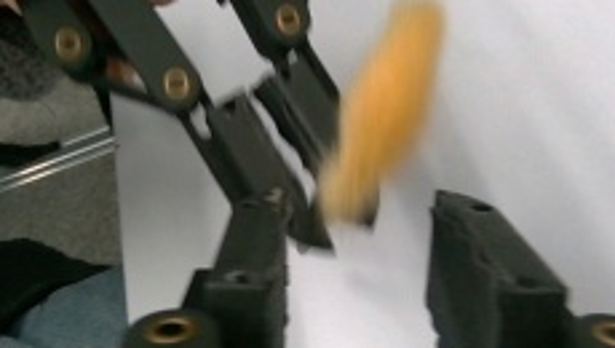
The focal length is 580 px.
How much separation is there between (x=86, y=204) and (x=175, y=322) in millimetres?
1073

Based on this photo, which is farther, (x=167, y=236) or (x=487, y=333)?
(x=167, y=236)

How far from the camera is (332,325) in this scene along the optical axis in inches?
9.01

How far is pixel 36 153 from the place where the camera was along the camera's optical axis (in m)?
1.146

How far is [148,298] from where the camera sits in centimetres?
25.8

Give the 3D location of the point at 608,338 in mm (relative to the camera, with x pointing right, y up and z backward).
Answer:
(36, -20, -70)

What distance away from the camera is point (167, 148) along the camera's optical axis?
0.305 m

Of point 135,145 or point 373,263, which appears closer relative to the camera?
point 373,263

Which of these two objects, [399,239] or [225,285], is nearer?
[225,285]

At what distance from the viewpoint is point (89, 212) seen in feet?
3.472

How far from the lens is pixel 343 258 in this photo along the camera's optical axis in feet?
0.801

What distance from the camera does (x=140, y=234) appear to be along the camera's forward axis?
279mm

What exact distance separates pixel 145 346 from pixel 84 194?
43.13 inches

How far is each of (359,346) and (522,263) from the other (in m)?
0.153

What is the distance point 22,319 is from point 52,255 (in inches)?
2.37

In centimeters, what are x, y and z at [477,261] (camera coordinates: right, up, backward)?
(2.4, -1.2, -8.1)

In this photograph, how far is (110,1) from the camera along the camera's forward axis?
128 millimetres

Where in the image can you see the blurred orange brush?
(383, 105)
